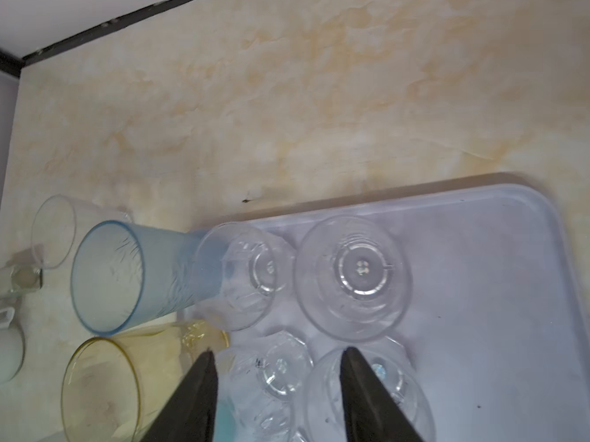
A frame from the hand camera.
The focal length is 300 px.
Looking at the image, is the tray near column 493, row 329 situated on the gripper's left or right?
Answer:
right
What is the remaining forward travel for the fingers to reach the tray near column 493, row 329? In meters, please. A rough figure will do. Just the number.
Answer:
0.11
